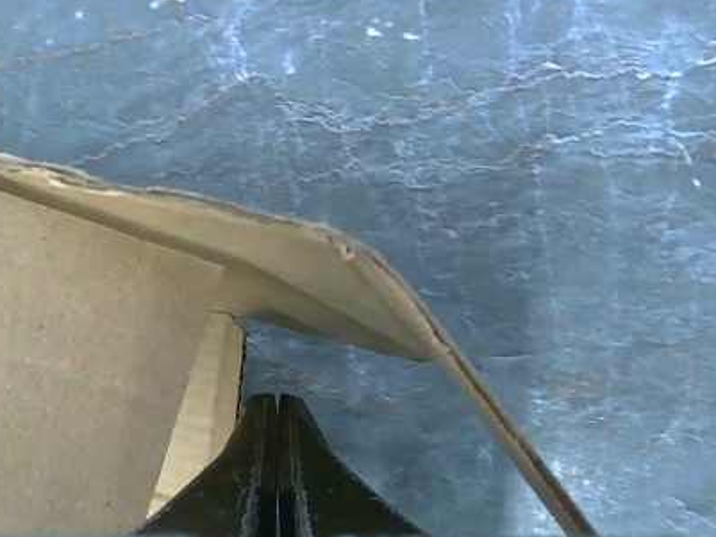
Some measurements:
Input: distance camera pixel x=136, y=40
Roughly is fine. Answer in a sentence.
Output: Pixel x=136, y=40 lies at roughly 0.21 m from the camera.
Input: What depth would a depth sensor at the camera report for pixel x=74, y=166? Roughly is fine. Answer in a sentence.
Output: Measured from the camera, pixel x=74, y=166 is 0.21 m away.
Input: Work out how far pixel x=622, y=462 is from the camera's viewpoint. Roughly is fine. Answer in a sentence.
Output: The depth of pixel x=622, y=462 is 0.17 m.
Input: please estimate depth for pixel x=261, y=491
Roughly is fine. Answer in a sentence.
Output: Measured from the camera, pixel x=261, y=491 is 0.09 m away.
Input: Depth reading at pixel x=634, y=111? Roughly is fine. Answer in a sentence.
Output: The z-distance from the camera to pixel x=634, y=111 is 0.19 m.
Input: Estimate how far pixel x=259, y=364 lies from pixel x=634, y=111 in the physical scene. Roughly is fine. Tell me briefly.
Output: Straight-line distance, pixel x=634, y=111 to pixel x=259, y=364: 0.12 m.
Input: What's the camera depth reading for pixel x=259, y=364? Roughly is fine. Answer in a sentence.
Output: From the viewpoint of this photo, pixel x=259, y=364 is 0.19 m away.
